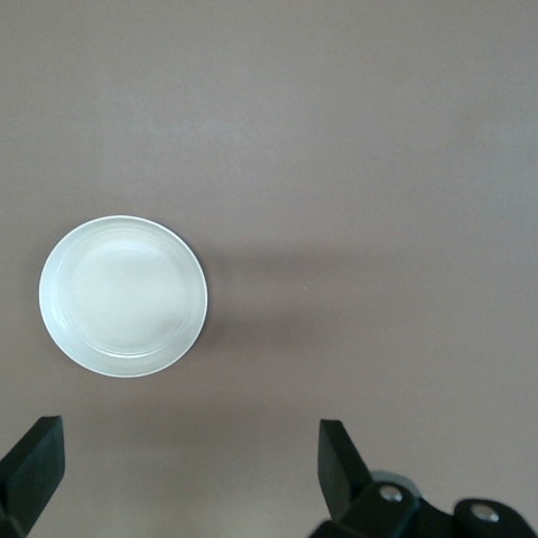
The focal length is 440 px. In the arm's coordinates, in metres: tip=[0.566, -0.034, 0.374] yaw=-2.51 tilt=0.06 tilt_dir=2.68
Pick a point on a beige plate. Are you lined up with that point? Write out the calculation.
Beige plate: pixel (123, 295)
Where the gripper would land: (203, 271)
Gap right in the picture ≈ -0.098 m
Gap up in the picture ≈ -0.031 m
Picture right, in the arm's axes = (cos(yaw), sin(yaw)) = (cos(-2.51), sin(-2.51)) = (-0.807, -0.590)
Picture up, in the arm's axes = (-sin(yaw), cos(yaw)) = (0.590, -0.807)
Move = gap right × picture right + gap up × picture up = -0.098 × (-0.807, -0.590) + (-0.031) × (0.590, -0.807) = (0.061, 0.083) m
New position = tip + move = (0.566, -0.034) + (0.061, 0.083) = (0.627, 0.049) m
Length of the move = √(0.061² + 0.083²) = 0.103 m
Lined up (within 0.02 m)? 0.103 ≥ 0.02, so no
